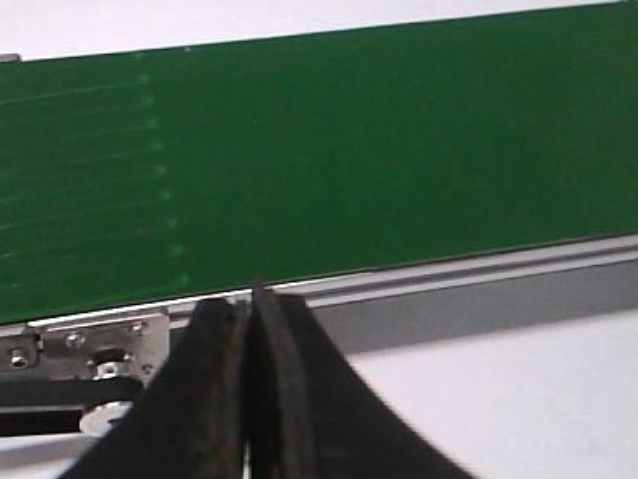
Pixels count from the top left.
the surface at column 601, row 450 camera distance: 37.6 cm
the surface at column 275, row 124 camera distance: 37.3 cm
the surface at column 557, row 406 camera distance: 38.6 cm
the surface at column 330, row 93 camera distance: 38.9 cm
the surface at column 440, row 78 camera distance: 40.4 cm
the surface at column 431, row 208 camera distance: 35.4 cm
